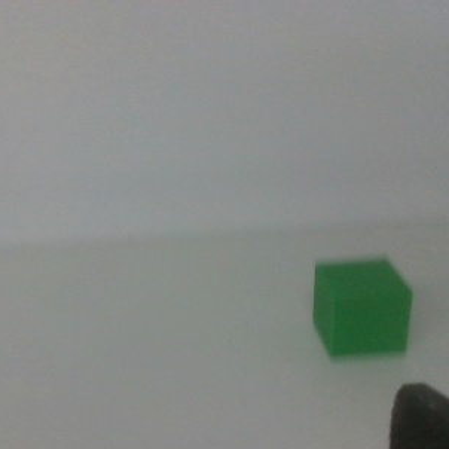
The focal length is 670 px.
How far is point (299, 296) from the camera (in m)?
0.54
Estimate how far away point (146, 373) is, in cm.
46.0
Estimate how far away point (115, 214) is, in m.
0.64
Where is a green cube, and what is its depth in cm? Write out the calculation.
Position in the image: (363, 292)
Edges: (315, 310), (411, 304)
Span in the image = √((411 − 315)² + (310 − 304)²) = 96 px
True span ≈ 6.5 cm
Depth = focal length × true span / span in the image = 670 × 6.5 / 96 = 45.4 cm
